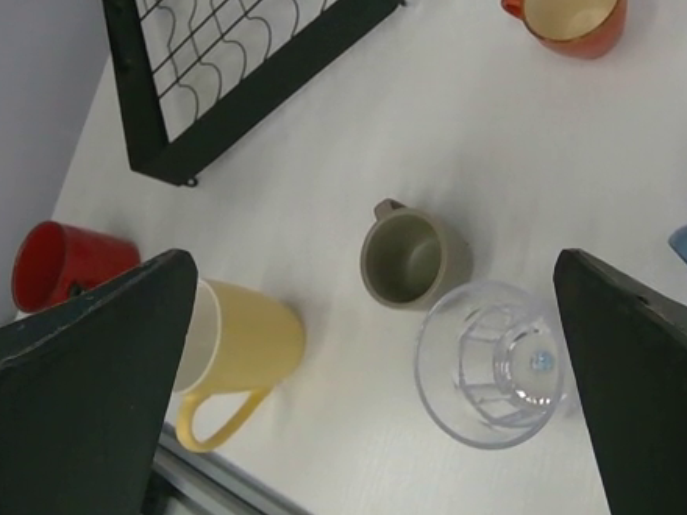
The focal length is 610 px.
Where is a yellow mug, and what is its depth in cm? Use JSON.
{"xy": [244, 344], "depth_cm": 42.1}
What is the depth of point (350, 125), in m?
0.53
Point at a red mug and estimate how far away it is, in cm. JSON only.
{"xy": [64, 261], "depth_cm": 55.6}
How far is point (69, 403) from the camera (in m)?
0.09
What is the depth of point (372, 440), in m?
0.43
